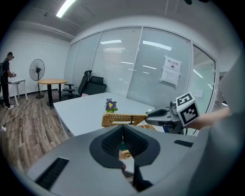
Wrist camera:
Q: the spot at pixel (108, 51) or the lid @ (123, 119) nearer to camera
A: The lid @ (123, 119).
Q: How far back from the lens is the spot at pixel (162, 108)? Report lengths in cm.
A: About 22.5 centimeters.
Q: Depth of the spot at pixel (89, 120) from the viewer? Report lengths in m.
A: About 0.371 meters.
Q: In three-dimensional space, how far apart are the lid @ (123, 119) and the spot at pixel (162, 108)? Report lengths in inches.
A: About 7.1 inches.
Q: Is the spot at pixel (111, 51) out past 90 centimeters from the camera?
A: Yes.
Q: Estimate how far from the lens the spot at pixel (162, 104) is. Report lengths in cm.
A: About 95.0 centimeters.
